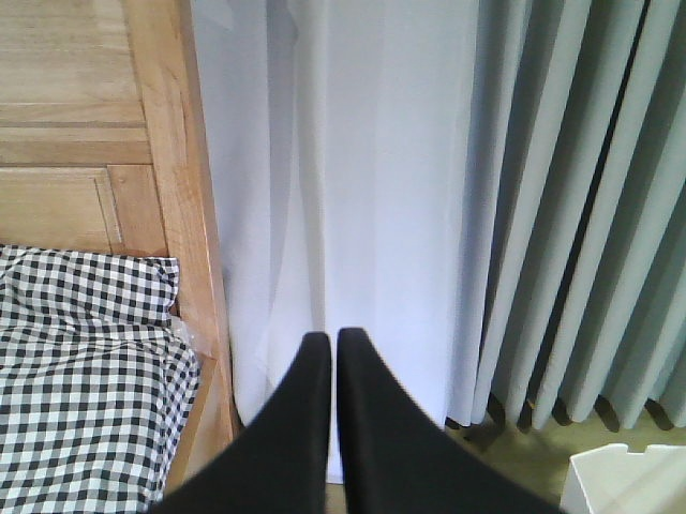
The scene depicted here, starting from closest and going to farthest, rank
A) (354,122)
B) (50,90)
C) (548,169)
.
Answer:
(50,90), (354,122), (548,169)

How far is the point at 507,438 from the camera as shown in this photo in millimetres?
1254

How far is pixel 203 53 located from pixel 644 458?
2.686 ft

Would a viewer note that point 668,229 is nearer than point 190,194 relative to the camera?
No

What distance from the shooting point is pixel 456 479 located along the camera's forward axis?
0.213 feet

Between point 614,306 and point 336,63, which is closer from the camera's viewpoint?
point 336,63

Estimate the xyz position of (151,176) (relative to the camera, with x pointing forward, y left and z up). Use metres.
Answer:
(0.747, 0.249, 0.084)

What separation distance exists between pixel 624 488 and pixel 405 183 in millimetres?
518

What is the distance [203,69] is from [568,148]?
64.4 cm

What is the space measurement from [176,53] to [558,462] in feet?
3.77

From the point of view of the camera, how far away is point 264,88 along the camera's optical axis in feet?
2.73

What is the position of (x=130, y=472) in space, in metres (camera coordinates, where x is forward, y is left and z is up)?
(0.581, 0.216, -0.257)

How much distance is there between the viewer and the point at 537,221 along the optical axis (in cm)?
105.2

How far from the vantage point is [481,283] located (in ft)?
3.42

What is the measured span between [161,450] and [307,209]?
40.3cm

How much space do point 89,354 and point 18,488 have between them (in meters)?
0.17

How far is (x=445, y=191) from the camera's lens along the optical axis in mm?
853

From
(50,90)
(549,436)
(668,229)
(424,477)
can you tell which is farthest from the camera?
(549,436)

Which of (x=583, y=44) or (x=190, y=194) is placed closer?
(x=190, y=194)

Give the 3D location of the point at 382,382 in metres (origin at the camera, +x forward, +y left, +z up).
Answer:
(0.093, -0.009, -0.026)

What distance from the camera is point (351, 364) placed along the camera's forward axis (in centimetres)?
10.0

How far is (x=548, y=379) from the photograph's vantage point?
3.817ft

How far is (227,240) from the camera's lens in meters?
0.90
